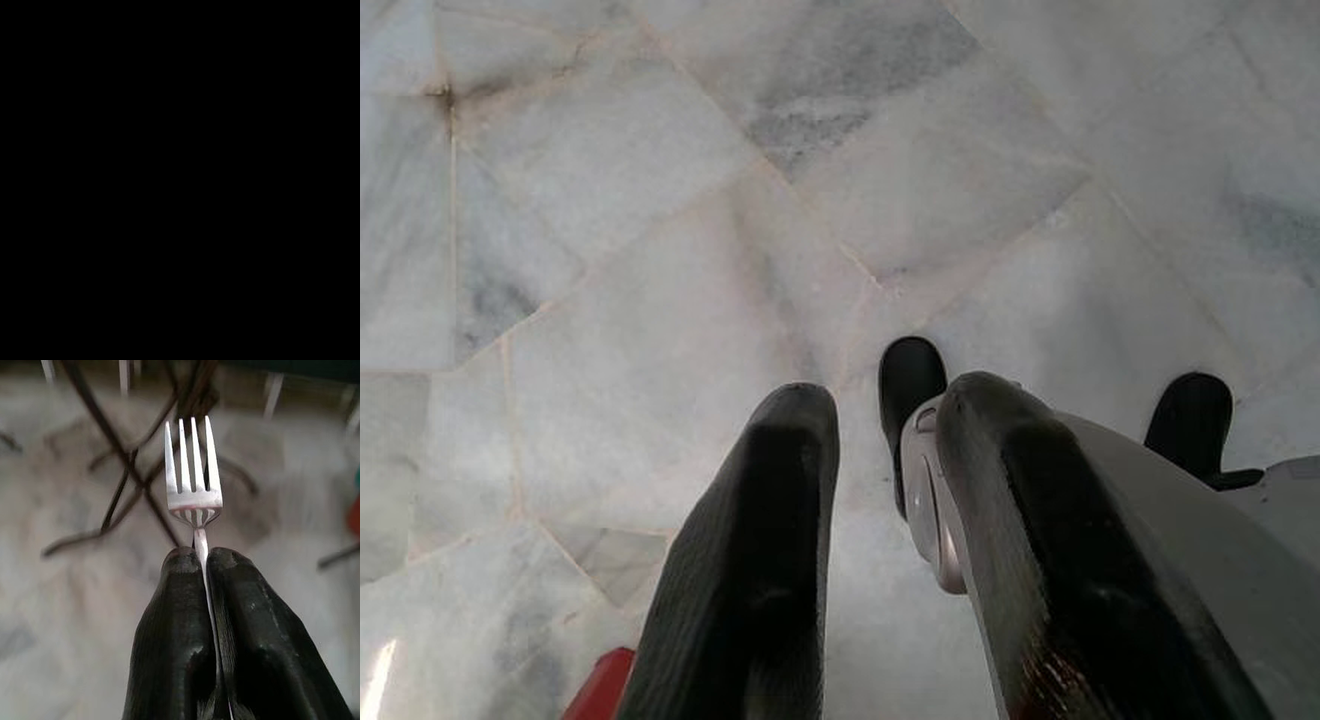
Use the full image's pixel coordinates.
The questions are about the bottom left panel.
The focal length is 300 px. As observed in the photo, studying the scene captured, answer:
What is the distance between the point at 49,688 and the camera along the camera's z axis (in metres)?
0.722

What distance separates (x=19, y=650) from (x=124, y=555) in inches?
14.73

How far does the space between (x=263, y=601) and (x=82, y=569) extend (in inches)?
34.90

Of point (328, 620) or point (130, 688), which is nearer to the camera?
point (130, 688)

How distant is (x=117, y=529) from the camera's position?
0.994m

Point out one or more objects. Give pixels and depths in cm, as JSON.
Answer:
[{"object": "fork", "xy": [195, 500], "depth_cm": 12.0}]

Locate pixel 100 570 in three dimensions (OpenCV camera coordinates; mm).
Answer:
(-237, 90, 896)

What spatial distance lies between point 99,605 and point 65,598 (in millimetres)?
98

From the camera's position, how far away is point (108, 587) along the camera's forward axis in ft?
2.842

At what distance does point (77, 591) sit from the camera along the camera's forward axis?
85.1 centimetres

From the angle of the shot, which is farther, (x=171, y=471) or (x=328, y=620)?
(x=328, y=620)

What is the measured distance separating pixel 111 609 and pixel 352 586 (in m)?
0.723

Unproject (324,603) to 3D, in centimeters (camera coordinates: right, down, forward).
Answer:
(42.0, 18.4, 89.2)

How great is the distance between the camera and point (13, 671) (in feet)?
2.411

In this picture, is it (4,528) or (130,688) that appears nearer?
(130,688)

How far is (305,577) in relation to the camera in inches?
36.90

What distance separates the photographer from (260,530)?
104.3 centimetres

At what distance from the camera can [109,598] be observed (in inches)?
33.37
